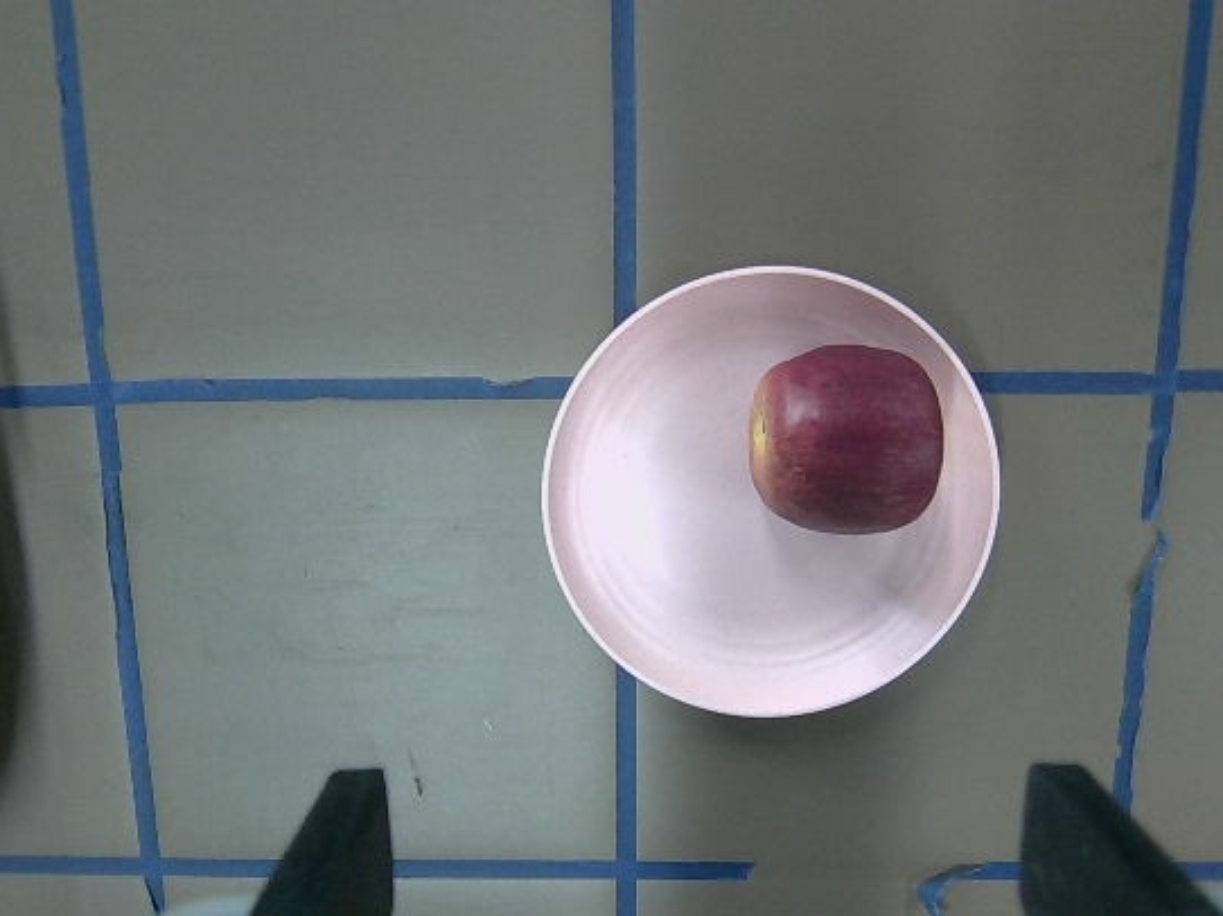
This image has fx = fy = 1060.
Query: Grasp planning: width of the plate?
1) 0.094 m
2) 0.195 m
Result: 2) 0.195 m
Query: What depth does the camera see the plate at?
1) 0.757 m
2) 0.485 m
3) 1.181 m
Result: 2) 0.485 m
